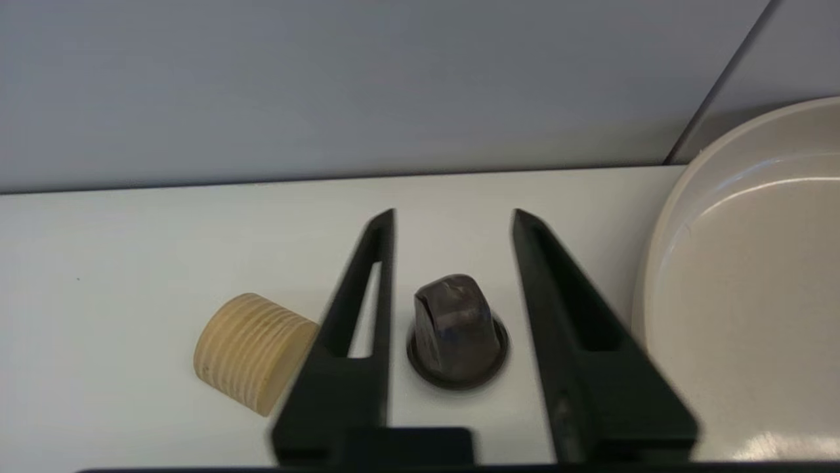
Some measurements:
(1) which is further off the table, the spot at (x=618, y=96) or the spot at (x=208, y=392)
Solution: the spot at (x=618, y=96)
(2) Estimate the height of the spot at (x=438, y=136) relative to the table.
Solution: 2.3 cm
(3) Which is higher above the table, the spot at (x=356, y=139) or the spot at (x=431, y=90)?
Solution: the spot at (x=431, y=90)
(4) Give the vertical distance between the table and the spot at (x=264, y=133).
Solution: 3.0 cm
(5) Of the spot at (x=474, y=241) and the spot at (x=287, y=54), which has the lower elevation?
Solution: the spot at (x=474, y=241)
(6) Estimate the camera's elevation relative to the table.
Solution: 16.2 cm
